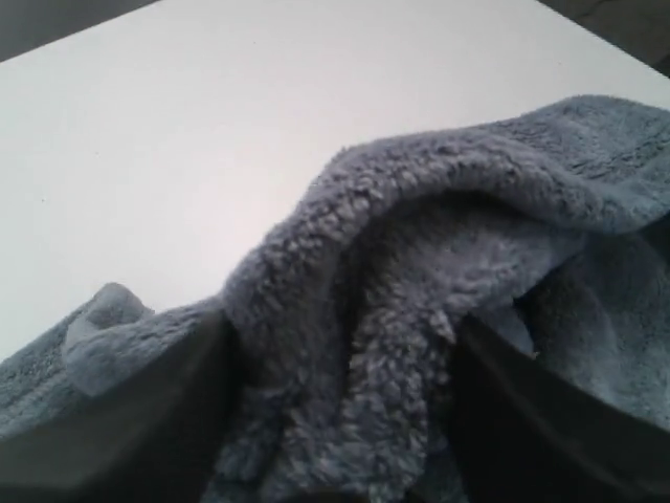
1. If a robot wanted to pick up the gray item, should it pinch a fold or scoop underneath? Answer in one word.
Pinch
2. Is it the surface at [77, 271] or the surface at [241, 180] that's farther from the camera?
The surface at [241, 180], it's more distant.
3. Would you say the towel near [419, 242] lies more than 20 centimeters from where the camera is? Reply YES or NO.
NO
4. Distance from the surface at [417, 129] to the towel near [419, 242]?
They're about 22.3 centimeters apart.
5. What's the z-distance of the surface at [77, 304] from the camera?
Approximately 23.3 centimeters.
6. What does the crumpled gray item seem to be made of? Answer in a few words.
Soft, fuzzy fabric
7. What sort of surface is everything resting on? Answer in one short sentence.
It is resting on a plain, smooth, pale surface.
